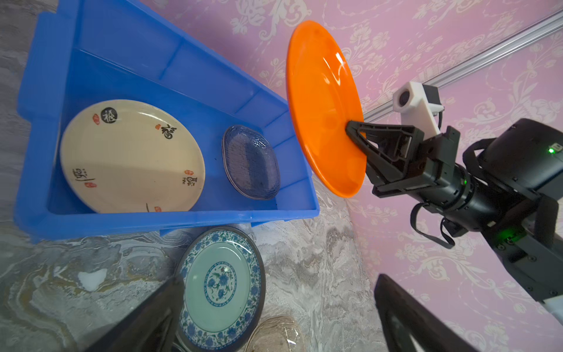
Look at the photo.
If the robot picked up the orange plate seen at (323, 98) and set it down at the teal plate seen at (220, 269), would the object move farther from the camera or closer to the camera? Format: JSON
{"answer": "farther"}
Would the fingers be to the right of the blue plastic bin seen at (108, 50) in this picture? Format: JSON
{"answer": true}
Say right or left: where are the gripper jaws relative to the orange plate seen at (323, 98) in the photo? Format: JSON
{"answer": "left"}
in this photo, which way does the teal plate seen at (220, 269) have to slide to end up at the cream plate seen at (132, 158): right or left? Format: JSON
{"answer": "left"}
Please state whether the cream plate seen at (132, 158) is down or up from the orange plate seen at (323, 98) in the image frame. Format: JSON
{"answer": "down"}
Tell me whether the cream plate seen at (132, 158) needs to go down or up in the image to reach the teal plate seen at (220, 269). Format: JSON
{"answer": "down"}
Toward the teal plate seen at (220, 269) in the image: is the blue plastic bin seen at (108, 50) moved up or down? Format: JSON
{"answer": "down"}
